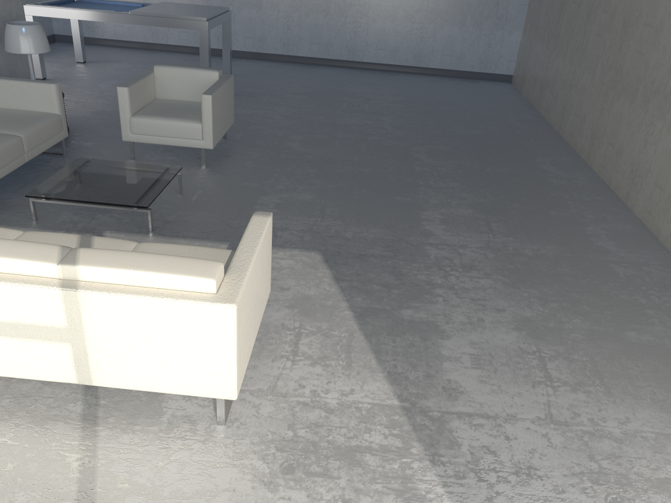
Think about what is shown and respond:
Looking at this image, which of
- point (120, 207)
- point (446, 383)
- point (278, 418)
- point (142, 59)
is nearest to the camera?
point (278, 418)

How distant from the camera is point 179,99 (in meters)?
5.14

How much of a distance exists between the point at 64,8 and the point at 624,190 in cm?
607

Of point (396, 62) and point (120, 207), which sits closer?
point (120, 207)

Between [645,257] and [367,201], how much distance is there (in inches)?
77.1

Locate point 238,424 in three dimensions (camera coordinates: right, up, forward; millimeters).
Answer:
(-390, -692, 2327)

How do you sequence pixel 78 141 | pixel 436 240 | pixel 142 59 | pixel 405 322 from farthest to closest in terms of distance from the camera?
pixel 142 59 → pixel 78 141 → pixel 436 240 → pixel 405 322

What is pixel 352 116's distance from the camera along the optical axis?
6.50 meters

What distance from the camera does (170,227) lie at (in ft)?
12.4

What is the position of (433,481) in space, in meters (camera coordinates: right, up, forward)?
(0.36, -0.85, 2.15)

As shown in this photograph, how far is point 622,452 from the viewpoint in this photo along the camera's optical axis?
2349mm

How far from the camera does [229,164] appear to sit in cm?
488

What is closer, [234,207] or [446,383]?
[446,383]

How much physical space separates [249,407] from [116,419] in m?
0.52

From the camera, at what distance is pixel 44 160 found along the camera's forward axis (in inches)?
183

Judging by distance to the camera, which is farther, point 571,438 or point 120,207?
point 120,207

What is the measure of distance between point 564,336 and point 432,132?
357 centimetres

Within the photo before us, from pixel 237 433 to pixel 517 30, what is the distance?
7.96 meters

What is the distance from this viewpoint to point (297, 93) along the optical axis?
285 inches

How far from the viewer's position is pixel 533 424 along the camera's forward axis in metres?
2.45

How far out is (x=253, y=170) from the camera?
4801 millimetres

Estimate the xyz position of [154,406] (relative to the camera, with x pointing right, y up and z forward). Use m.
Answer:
(-0.74, -0.63, 2.38)

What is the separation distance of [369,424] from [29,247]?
1478mm
